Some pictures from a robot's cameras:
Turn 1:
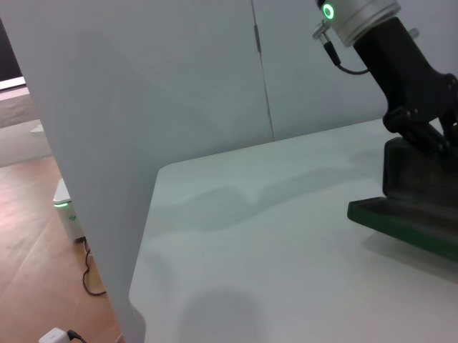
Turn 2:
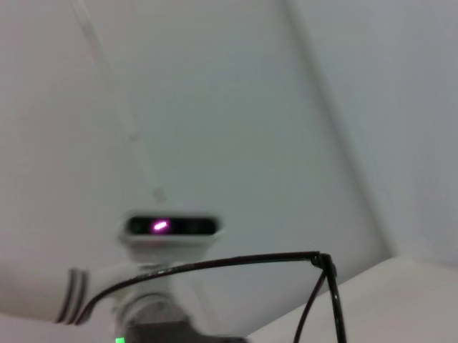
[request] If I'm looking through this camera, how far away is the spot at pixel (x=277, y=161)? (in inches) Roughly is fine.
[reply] The depth is 33 in.
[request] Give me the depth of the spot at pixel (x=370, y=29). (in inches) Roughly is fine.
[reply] Looks like 27 in.
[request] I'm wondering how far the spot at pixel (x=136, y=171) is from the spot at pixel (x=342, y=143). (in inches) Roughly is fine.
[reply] ~16 in
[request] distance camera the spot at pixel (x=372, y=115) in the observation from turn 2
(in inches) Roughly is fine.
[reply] Approximately 30 in.
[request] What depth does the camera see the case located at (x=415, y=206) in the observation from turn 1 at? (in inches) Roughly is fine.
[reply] Around 17 in.
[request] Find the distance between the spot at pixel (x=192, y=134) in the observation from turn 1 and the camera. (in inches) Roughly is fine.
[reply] The depth is 31 in.
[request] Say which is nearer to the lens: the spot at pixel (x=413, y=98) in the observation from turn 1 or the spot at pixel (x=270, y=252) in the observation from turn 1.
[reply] The spot at pixel (x=413, y=98) in the observation from turn 1.
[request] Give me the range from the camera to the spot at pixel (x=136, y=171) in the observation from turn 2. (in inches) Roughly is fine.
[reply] It's about 30 in away.
